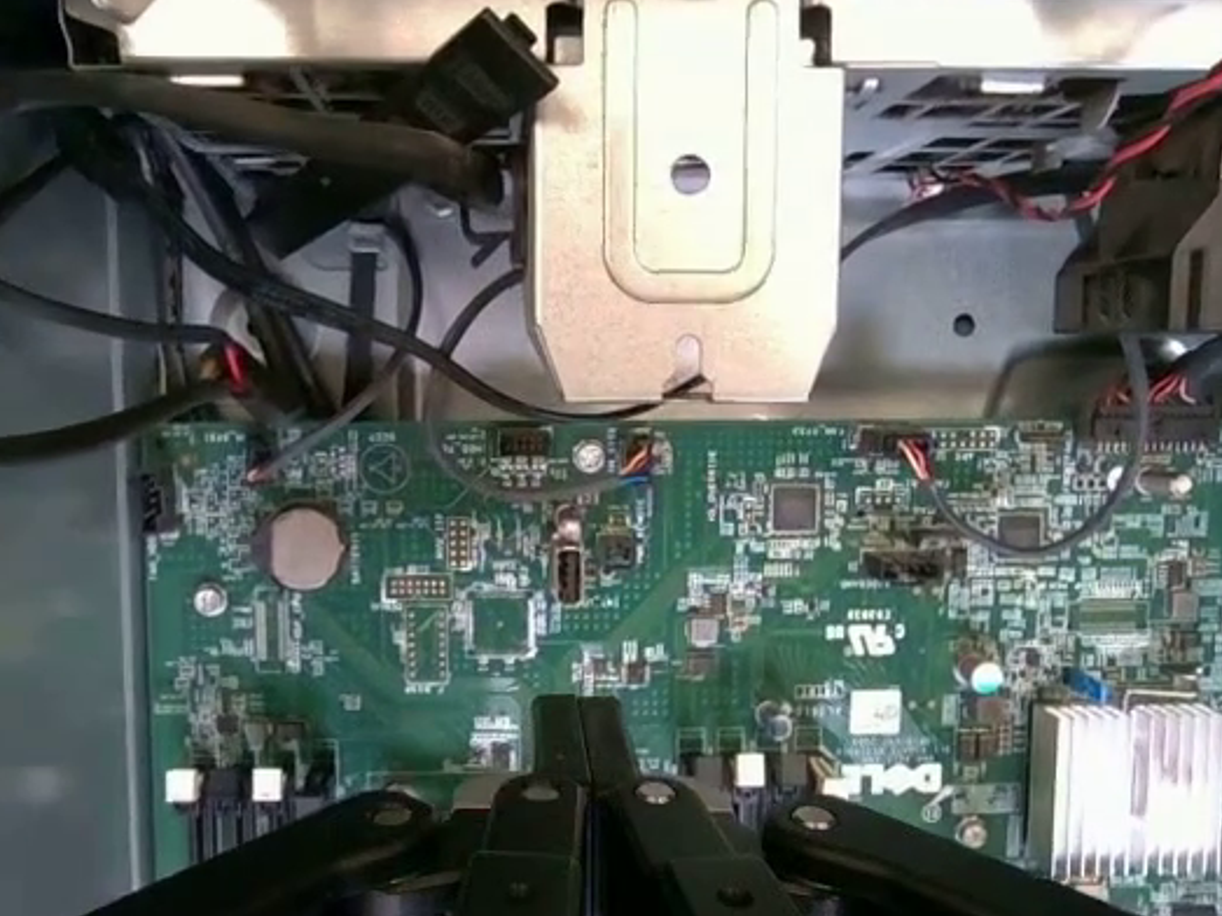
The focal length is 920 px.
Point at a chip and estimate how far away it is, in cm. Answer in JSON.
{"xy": [797, 501], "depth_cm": 23.2}
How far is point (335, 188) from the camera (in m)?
0.195
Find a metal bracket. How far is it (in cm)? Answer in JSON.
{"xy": [683, 237], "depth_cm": 14.4}
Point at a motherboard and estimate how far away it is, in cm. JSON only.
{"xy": [365, 606], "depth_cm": 23.3}
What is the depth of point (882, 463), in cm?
23.2
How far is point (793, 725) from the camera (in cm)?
23.6
